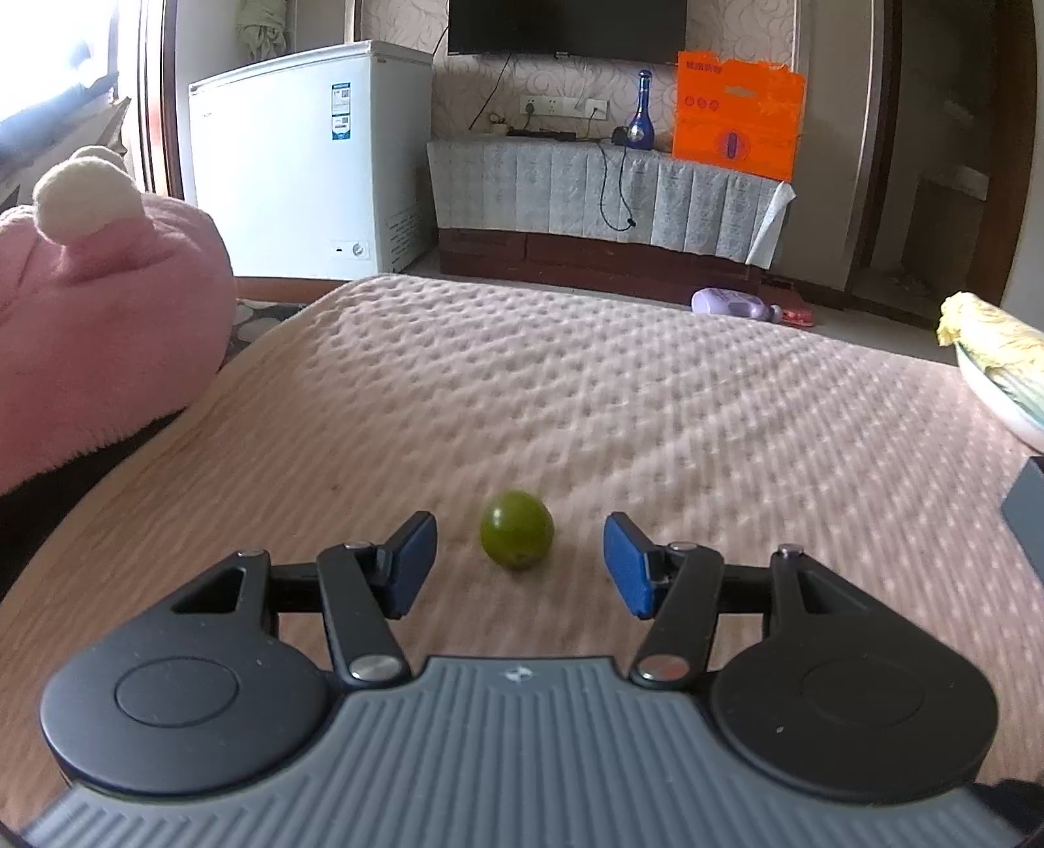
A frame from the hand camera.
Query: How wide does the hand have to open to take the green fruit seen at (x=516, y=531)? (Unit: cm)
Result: 2.6 centimeters
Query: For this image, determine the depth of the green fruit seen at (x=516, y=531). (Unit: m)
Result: 0.165 meters
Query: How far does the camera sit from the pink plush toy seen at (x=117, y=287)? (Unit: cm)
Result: 16.5 centimeters
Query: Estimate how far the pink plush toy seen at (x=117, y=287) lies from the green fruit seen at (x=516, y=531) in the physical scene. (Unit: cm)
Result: 21.4 centimeters
